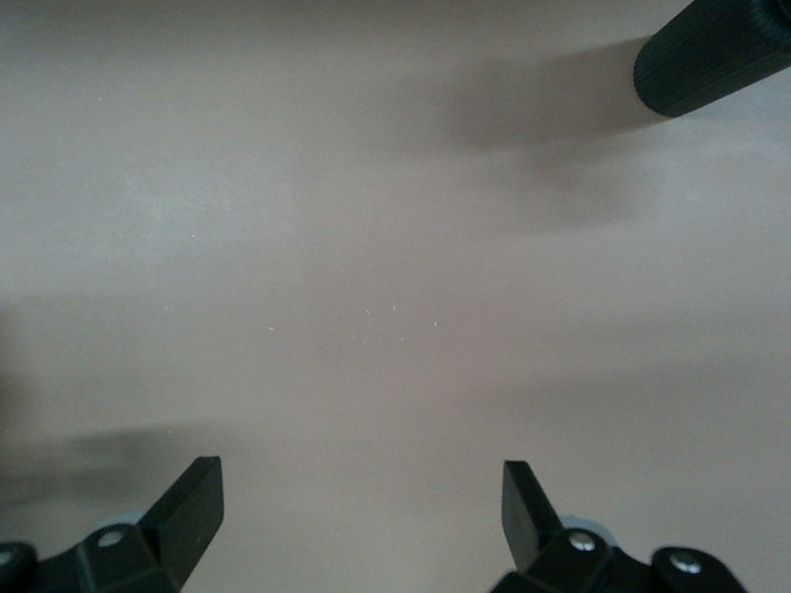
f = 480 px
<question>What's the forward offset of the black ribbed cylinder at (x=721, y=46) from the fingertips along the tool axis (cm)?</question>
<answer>Approximately 25cm.</answer>
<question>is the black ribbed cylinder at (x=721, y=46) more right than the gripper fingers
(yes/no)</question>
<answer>Yes.</answer>
